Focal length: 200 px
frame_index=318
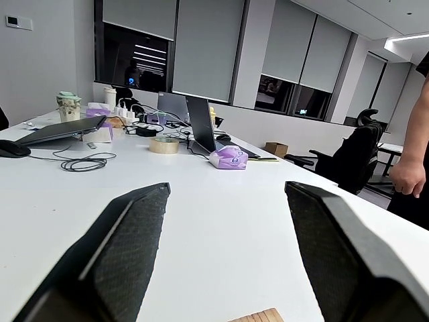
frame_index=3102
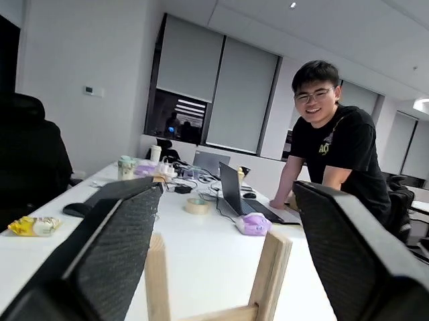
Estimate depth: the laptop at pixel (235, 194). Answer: 0.991 meters or so.
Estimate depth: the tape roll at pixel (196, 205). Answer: About 0.888 meters from the camera.
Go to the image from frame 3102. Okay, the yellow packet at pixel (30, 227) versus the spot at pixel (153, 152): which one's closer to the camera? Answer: The yellow packet at pixel (30, 227) is closer to the camera.
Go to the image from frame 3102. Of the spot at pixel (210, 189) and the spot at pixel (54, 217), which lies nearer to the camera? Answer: The spot at pixel (54, 217), by the look of it.
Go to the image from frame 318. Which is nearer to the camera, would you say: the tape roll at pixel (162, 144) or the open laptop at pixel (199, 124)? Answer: The tape roll is the nearer one.
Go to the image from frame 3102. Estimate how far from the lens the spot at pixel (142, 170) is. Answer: Depth: 1.264 meters.
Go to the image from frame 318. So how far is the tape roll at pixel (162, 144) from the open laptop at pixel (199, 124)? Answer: Straight line: 0.243 meters.
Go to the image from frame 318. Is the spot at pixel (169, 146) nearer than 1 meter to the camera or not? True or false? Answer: True
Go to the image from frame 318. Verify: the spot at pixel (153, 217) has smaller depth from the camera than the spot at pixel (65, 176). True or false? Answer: True
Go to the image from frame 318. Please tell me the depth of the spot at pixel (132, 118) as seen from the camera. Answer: Its depth is about 1.230 meters.
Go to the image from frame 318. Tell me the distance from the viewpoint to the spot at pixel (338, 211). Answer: Depth: 0.065 meters.
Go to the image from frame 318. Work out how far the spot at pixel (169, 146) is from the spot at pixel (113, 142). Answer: Somewhere around 0.230 meters.
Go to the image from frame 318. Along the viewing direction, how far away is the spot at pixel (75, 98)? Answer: I'd estimate 0.861 meters.
